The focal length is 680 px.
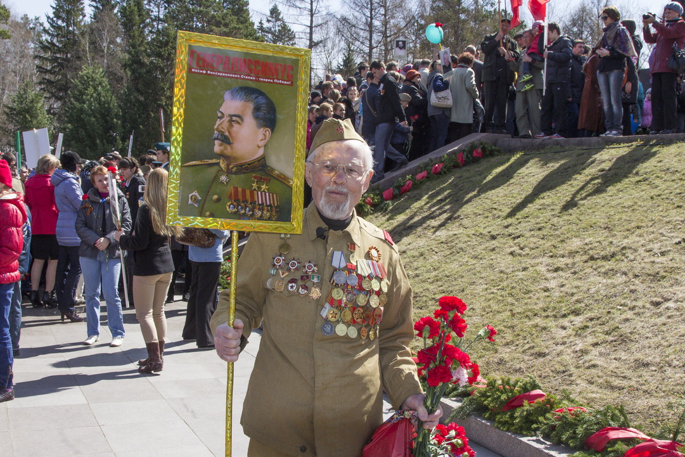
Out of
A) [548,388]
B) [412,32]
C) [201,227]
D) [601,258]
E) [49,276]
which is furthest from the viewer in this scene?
[412,32]

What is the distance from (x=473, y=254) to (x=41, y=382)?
15.5 ft

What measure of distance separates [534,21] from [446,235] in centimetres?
516

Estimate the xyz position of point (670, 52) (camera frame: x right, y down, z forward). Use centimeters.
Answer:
(449, -241, 940)

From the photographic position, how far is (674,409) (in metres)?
4.39

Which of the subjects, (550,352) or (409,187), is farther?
(409,187)

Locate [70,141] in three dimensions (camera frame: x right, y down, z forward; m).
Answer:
(-15.68, -5.04, 39.03)

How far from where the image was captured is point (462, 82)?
12439 millimetres

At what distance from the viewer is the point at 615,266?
6.30 metres

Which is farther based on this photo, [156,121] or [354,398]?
[156,121]

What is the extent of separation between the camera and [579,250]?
22.5ft

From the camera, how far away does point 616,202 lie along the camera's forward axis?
7535 millimetres

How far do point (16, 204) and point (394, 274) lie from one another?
163 inches

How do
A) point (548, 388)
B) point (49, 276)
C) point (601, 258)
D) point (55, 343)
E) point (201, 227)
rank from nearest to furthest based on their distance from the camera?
point (201, 227) < point (548, 388) < point (601, 258) < point (55, 343) < point (49, 276)

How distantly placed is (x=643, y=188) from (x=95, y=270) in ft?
20.6

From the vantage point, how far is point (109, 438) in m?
4.99

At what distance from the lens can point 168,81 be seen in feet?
138

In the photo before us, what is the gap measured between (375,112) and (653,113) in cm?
471

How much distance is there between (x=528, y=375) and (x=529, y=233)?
2715 millimetres

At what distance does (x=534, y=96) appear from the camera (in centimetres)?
1151

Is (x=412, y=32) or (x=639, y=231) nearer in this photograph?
(x=639, y=231)

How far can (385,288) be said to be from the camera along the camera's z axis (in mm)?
2968

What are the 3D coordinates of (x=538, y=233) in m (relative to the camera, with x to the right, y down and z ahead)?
(2.18, 0.06, 7.61)
